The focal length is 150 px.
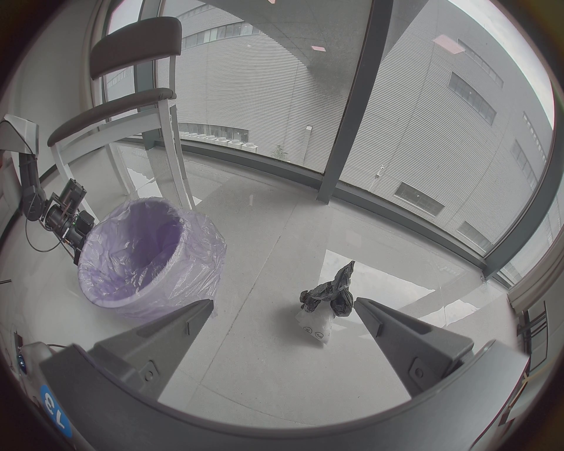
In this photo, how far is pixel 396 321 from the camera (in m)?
0.051

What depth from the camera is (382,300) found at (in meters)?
0.404

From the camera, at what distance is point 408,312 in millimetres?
368

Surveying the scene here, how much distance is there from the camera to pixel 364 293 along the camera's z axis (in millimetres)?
421

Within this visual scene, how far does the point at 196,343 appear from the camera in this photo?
28.7 cm

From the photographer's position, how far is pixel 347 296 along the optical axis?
0.271 meters

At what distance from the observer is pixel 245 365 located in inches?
10.76
